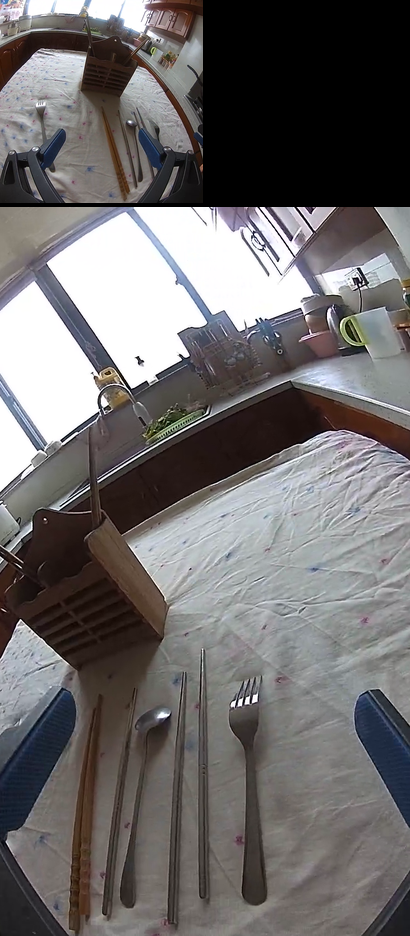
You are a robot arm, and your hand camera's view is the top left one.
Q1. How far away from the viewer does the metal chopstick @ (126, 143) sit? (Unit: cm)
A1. Roughly 21.8 centimetres.

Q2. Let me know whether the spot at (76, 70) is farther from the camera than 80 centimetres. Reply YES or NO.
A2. NO

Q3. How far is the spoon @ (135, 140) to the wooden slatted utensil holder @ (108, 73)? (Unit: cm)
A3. About 20.1 centimetres, straight-line.

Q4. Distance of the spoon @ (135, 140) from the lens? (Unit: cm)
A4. That's 23.1 centimetres.

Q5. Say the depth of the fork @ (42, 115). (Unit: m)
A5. Its depth is about 0.198 metres.

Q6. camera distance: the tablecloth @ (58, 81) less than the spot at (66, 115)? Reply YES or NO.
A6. NO

